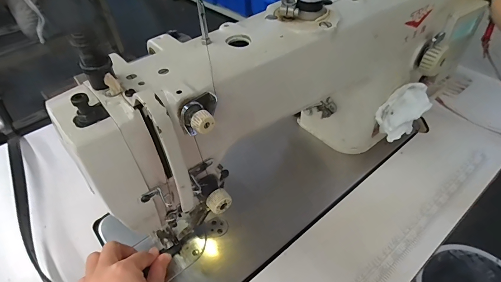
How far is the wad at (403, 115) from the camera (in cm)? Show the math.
Edge pixels: (426, 85), (380, 132)
True size ≈ 8.7 cm
Apparent size = √((426 - 380)² + (132 - 85)²) = 66 px
Focal length ≈ 310 px
Distance from the camera = focal length × true size / apparent size = 310 × 8.7 / 66 = 40.9 cm
